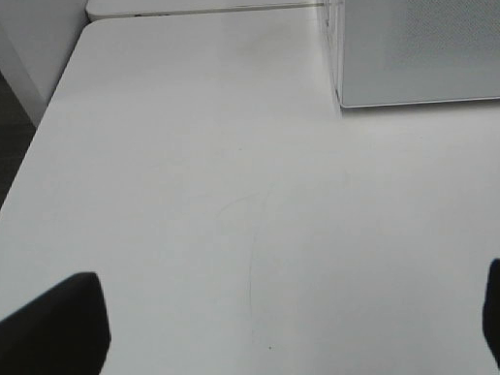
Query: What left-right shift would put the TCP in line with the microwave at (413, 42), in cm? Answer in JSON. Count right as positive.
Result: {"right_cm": 11.7}
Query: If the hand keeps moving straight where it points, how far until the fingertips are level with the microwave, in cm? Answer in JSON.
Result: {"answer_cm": 37.6}
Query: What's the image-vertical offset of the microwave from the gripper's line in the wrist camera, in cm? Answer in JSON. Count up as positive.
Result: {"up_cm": 4.3}
